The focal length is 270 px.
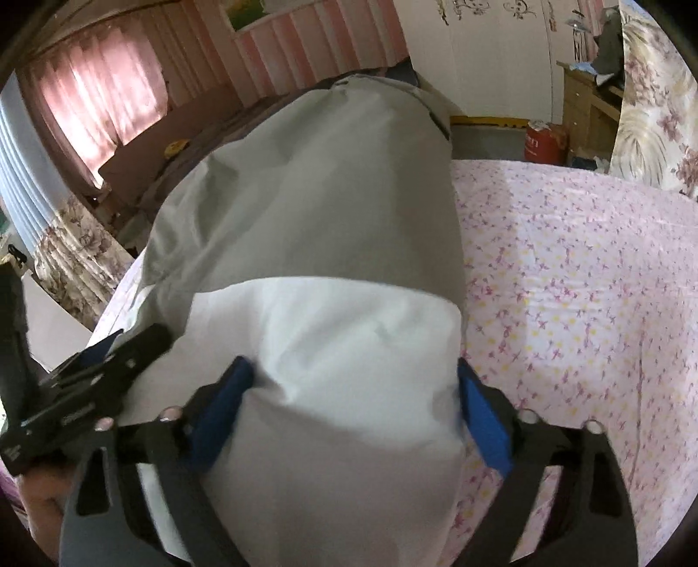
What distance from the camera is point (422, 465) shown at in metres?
0.07

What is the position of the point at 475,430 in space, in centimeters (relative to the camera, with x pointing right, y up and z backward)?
(4.4, -5.0, -7.6)

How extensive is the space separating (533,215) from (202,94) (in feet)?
11.48

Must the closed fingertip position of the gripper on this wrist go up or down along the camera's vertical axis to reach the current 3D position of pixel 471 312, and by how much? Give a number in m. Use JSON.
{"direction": "up", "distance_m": 0.022}

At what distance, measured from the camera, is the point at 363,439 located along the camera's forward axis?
83 mm

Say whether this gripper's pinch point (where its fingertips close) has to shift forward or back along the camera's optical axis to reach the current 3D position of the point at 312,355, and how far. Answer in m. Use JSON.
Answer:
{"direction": "back", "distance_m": 0.028}

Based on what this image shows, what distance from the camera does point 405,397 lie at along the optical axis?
8.7 centimetres

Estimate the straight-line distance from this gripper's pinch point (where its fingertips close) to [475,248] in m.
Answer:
0.11

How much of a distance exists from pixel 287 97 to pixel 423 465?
282.0 centimetres

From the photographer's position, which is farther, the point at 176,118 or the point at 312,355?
the point at 176,118

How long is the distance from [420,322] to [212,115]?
11.215 feet

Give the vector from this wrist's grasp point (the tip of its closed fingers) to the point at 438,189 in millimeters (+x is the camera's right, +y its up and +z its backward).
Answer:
(53, 95, -20)

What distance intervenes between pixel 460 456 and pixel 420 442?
1.8cm

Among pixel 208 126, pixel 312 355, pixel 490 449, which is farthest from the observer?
pixel 208 126

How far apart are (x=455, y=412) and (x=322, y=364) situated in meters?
0.06

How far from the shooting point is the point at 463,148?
1612 mm

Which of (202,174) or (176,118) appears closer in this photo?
(202,174)

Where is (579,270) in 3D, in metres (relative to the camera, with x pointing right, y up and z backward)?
(0.153, 0.011, -0.129)

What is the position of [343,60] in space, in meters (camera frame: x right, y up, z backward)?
(-0.066, 2.406, -2.102)

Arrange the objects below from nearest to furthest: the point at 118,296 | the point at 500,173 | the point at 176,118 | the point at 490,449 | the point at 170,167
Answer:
the point at 490,449, the point at 500,173, the point at 118,296, the point at 170,167, the point at 176,118

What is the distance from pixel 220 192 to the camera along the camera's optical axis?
18.5 cm

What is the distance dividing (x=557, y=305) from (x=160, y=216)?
0.32m

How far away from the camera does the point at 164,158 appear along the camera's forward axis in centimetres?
190.1

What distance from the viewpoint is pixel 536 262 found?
0.14m

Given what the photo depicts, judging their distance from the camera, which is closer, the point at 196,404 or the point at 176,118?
the point at 196,404

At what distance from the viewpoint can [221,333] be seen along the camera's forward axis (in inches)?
5.02

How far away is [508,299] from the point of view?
138mm
